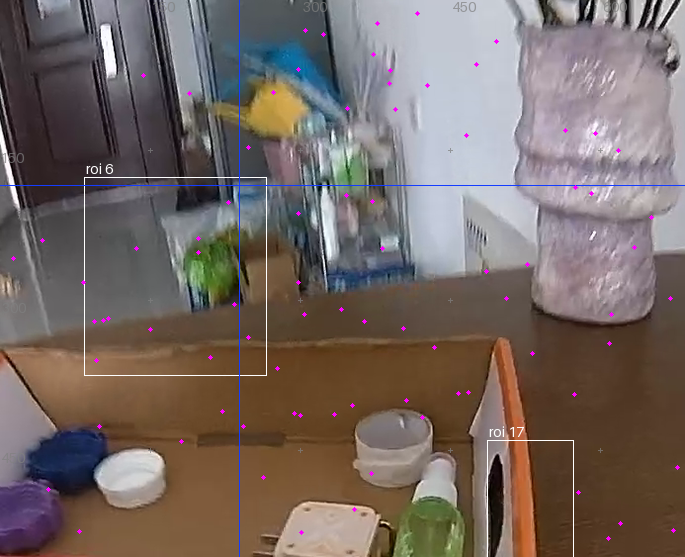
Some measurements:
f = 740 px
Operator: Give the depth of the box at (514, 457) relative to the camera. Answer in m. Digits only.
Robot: 0.31
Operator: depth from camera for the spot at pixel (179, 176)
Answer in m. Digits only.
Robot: 4.81
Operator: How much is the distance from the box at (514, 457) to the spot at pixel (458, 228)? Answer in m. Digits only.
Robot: 1.45
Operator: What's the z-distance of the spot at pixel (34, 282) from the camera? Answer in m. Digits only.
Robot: 3.37
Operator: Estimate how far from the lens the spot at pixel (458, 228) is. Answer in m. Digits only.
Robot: 1.74
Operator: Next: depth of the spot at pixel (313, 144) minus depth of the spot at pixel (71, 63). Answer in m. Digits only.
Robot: -2.30
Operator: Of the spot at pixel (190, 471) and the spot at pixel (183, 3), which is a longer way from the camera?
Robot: spot at pixel (183, 3)
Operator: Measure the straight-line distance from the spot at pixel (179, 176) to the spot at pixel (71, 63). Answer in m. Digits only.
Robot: 1.06
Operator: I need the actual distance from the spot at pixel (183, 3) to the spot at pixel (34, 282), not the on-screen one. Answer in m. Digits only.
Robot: 2.16
